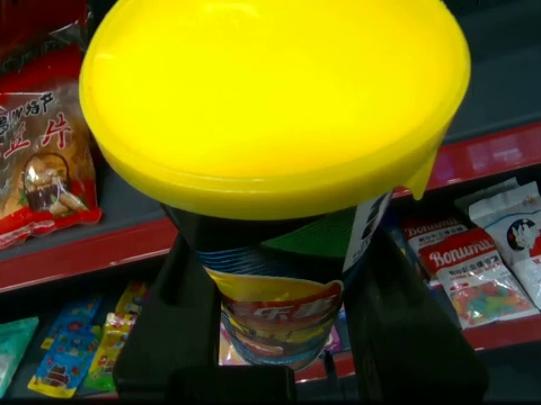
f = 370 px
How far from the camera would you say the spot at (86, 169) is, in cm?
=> 46.7 centimeters
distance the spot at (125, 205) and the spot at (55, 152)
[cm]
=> 11.6 centimeters
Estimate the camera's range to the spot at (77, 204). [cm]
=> 43.1 centimeters
